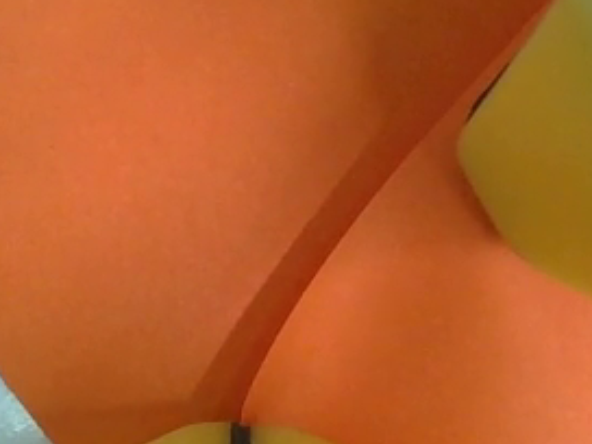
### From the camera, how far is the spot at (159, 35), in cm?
Around 10 cm.

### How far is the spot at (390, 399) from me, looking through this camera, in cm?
Around 10 cm.

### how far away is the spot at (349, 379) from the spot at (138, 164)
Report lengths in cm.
Around 3 cm.

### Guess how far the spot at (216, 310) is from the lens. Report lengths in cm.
Around 10 cm.

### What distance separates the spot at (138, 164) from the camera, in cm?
Around 10 cm.

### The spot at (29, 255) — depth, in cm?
Around 10 cm.

